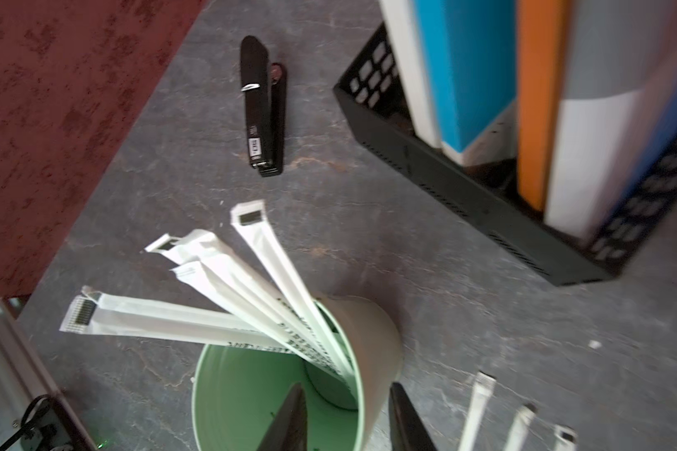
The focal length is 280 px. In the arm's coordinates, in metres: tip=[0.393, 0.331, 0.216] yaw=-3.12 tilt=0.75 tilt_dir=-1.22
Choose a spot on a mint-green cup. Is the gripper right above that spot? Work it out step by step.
Mint-green cup: pixel (233, 408)
Where the gripper would land: (407, 347)
Error right in the picture ~ -0.103 m
Error up in the picture ~ -0.029 m
Picture right, in the arm's axes = (cos(yaw), sin(yaw)) = (cos(-3.12), sin(-3.12)) = (-1.000, -0.022)
Picture up, in the arm's axes = (-sin(yaw), cos(yaw)) = (0.022, -1.000)
Move = error right * picture right + error up * picture up = -0.103 * (-1.000, -0.022) + (-0.029) * (0.022, -1.000) = (0.102, 0.031) m
Target = tip + move = (0.393, 0.331) + (0.102, 0.031) = (0.495, 0.362) m
Distance to move = sqrt(0.102**2 + 0.031**2) = 0.107 m
Lined up (within 0.02 m)? 0.107 >= 0.02, so no
